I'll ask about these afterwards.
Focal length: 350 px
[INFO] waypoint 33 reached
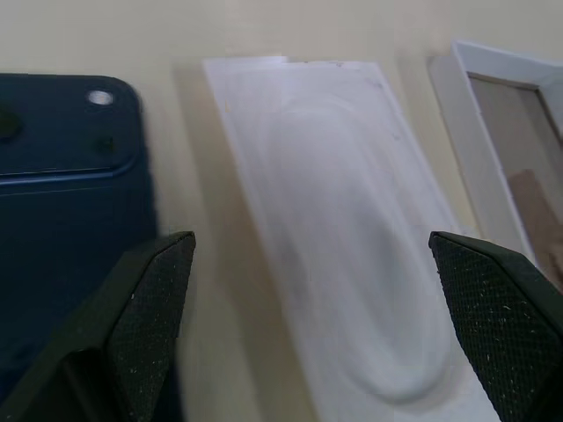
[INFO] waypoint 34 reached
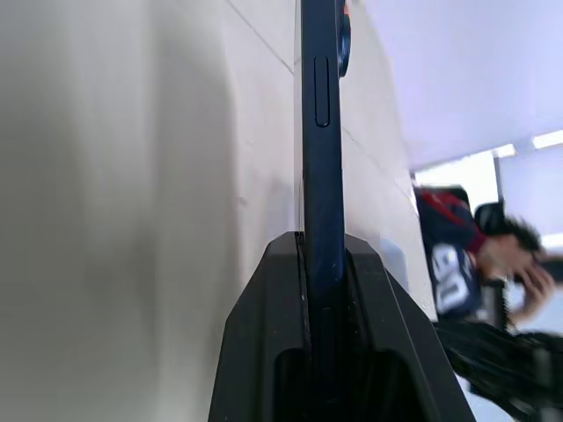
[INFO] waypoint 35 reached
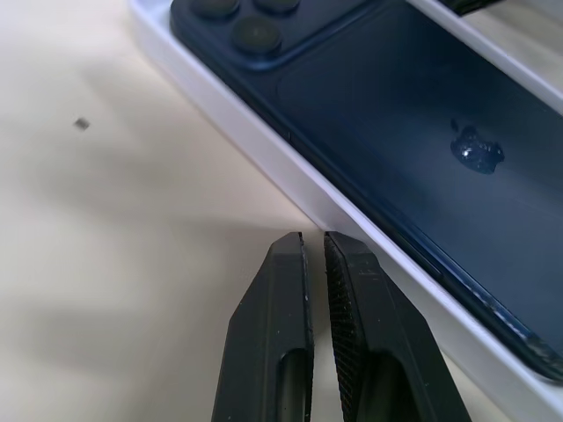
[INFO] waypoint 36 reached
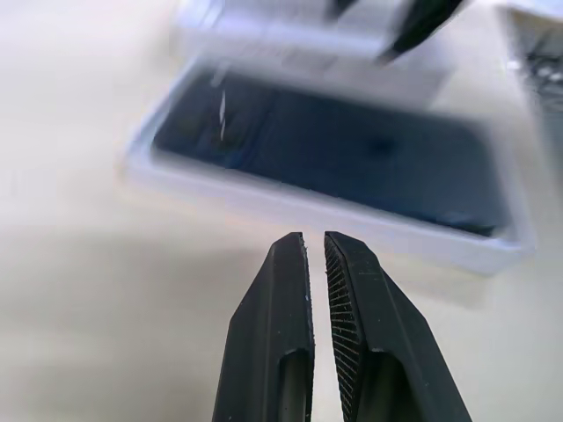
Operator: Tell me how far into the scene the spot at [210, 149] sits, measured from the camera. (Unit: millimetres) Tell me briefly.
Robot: Looks like 148 mm.
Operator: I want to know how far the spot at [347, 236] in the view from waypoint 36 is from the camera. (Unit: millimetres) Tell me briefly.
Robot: Approximately 86 mm.
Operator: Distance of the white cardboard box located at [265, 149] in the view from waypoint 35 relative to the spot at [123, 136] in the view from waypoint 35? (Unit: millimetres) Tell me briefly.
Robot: About 48 mm.
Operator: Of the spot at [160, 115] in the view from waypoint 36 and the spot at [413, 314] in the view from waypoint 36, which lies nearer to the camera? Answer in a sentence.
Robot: That's the spot at [413, 314] in the view from waypoint 36.
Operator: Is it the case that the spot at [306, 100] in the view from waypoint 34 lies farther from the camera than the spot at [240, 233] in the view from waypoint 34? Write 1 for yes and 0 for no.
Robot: 0
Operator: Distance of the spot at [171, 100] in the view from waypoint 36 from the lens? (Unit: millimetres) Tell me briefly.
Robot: 163 mm or so.
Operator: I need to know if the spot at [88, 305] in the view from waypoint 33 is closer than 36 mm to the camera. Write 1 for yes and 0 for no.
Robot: 0
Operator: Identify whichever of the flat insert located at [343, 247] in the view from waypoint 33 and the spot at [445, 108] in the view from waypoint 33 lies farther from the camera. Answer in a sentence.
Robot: The spot at [445, 108] in the view from waypoint 33 is deeper.
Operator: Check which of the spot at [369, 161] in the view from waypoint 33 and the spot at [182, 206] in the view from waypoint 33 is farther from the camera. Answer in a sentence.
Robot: The more distant is the spot at [369, 161] in the view from waypoint 33.
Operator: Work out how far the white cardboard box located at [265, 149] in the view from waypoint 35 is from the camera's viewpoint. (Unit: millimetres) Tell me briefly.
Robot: Roughly 101 mm.
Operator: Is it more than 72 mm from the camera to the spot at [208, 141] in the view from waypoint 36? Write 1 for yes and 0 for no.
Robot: 1
